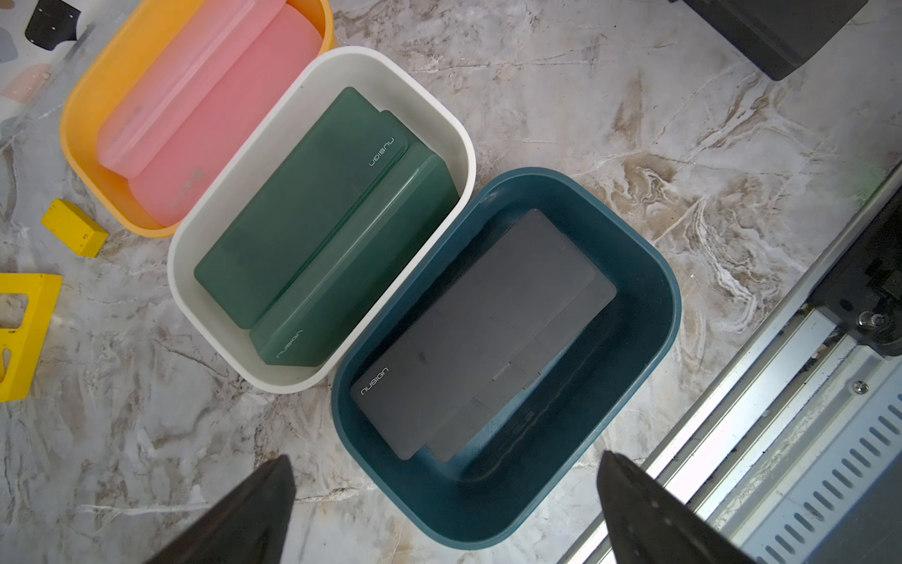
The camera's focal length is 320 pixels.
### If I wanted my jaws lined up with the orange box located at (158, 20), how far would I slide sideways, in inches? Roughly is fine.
10 in to the left

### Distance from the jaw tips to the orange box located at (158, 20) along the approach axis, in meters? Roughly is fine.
approximately 0.29 m

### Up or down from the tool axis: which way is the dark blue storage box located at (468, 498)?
down

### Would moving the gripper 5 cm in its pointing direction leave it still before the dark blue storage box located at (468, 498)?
yes

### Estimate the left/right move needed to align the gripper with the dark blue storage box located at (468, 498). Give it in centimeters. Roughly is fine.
2 cm to the right

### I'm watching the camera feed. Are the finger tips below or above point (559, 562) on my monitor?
above

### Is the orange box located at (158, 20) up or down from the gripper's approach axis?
up

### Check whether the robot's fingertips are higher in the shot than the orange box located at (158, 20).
no

